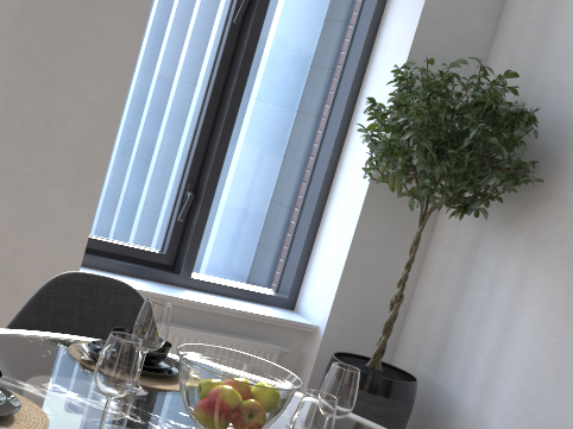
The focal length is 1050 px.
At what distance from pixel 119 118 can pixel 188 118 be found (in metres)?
0.68

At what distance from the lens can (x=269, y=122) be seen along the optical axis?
5377mm

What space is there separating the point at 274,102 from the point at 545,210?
1476 mm

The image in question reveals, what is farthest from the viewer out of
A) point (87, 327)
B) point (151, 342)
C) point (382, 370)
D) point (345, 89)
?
point (345, 89)

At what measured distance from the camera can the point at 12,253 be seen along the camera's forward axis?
4444mm

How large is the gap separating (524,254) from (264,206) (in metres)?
1.39

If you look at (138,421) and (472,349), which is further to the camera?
(472,349)

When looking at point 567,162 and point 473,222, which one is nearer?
point 567,162

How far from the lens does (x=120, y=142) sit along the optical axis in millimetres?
5047

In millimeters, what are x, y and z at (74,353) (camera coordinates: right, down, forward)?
(-535, 350, 2624)

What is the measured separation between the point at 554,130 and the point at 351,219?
3.47ft

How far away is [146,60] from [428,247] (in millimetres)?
1692

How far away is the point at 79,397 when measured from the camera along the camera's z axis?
2.27 metres

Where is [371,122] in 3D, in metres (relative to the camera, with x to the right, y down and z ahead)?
(0.42, -0.45, 5.27)

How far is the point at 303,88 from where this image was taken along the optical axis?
5.43 m

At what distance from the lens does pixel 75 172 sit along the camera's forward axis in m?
4.50

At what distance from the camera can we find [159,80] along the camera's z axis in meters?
5.08

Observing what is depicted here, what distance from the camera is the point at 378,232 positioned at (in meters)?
5.24

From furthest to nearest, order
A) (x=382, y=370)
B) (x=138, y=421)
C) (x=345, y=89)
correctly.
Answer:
(x=345, y=89) → (x=382, y=370) → (x=138, y=421)

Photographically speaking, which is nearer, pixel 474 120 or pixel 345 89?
pixel 474 120

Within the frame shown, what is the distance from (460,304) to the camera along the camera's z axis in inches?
199

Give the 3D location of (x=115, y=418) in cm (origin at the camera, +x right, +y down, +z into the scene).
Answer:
(-36, 43, 220)

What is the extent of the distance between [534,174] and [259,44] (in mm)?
1482
